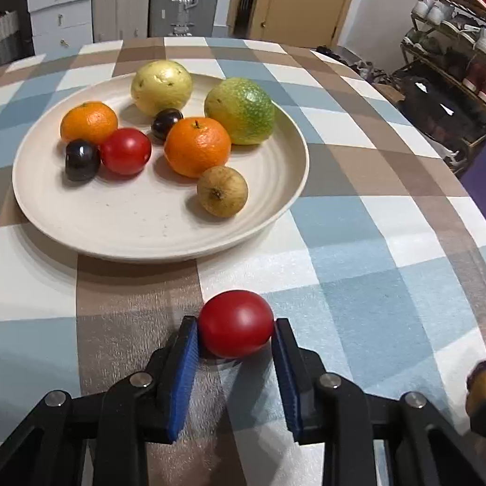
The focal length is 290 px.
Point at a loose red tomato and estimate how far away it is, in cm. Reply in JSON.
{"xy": [237, 323], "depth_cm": 11.1}
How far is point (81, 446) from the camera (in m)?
0.061
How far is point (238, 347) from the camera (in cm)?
11.1
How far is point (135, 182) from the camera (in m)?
0.173
